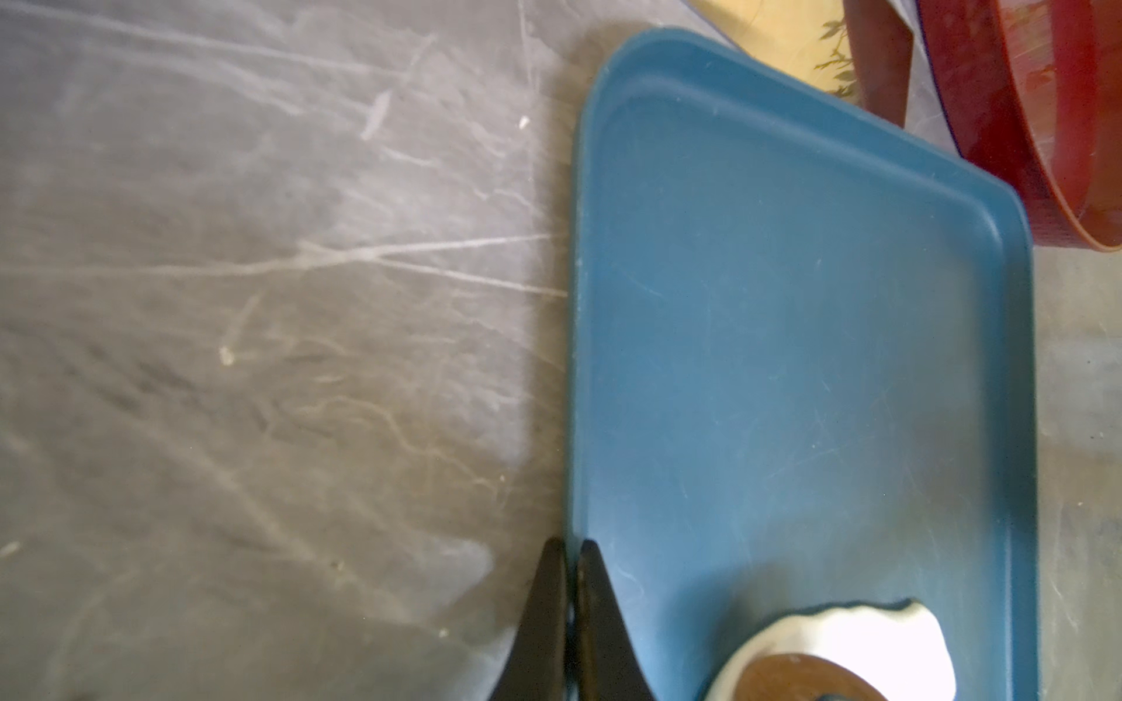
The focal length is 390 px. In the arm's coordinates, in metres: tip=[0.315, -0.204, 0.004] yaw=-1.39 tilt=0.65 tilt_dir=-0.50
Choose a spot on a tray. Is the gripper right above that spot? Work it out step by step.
Tray: pixel (789, 304)
Where the gripper would land: (560, 555)
Error right in the picture ~ 0.088 m
Error up in the picture ~ 0.062 m
Picture right, in the arm's axes = (cos(yaw), sin(yaw)) = (cos(-1.39), sin(-1.39)) = (0.180, -0.984)
Picture up, in the arm's axes = (-sin(yaw), cos(yaw)) = (0.984, 0.180)
Move = error right * picture right + error up * picture up = 0.088 * (0.180, -0.984) + 0.062 * (0.984, 0.180) = (0.077, -0.075) m
New position = tip + move = (0.315, -0.204) + (0.077, -0.075) = (0.392, -0.279) m
Distance to move = sqrt(0.077**2 + (-0.075)**2) = 0.107 m
Lined up (within 0.02 m)? 0.107 >= 0.02, so no
